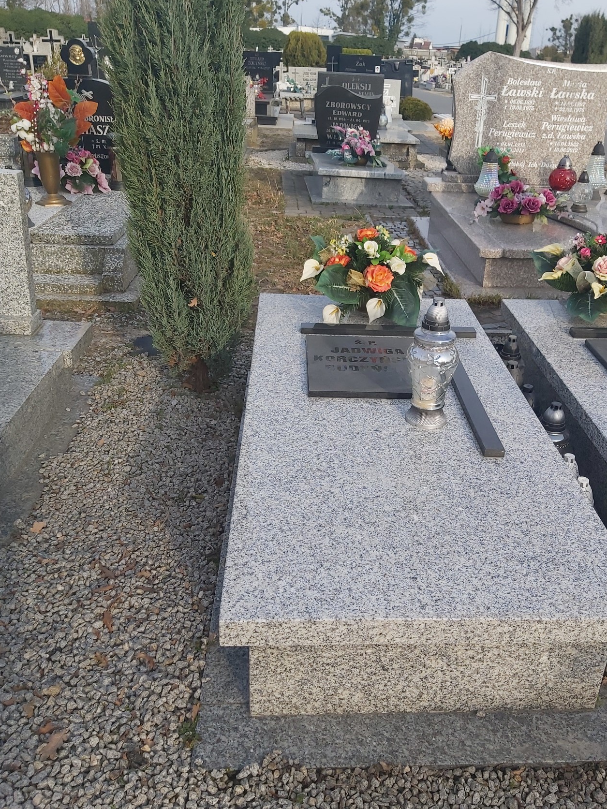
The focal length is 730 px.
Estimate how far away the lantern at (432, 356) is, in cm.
213.0
